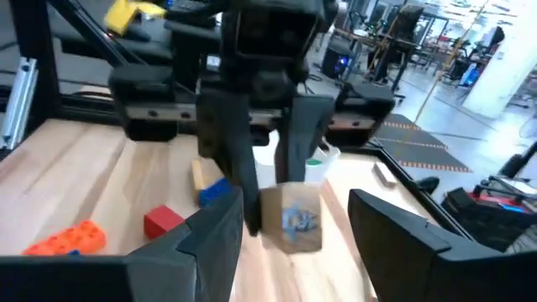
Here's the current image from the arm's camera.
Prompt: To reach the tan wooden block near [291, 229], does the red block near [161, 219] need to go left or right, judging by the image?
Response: right

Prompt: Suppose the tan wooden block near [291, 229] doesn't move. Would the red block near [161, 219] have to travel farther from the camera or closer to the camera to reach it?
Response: closer

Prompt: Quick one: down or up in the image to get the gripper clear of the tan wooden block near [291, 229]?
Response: up

